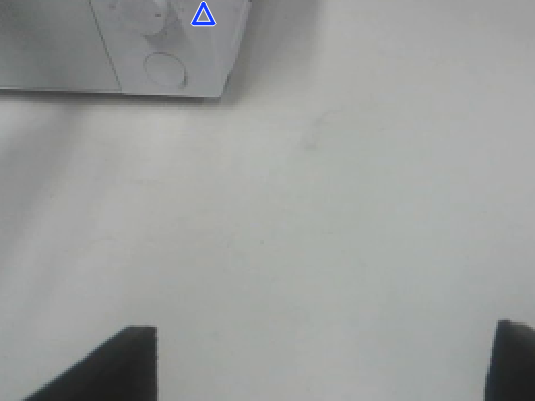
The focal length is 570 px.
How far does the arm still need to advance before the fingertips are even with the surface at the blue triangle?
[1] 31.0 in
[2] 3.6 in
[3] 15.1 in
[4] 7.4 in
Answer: 3
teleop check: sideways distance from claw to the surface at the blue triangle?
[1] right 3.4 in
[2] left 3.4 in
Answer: 2
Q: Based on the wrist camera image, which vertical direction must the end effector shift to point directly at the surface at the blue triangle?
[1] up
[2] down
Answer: 1
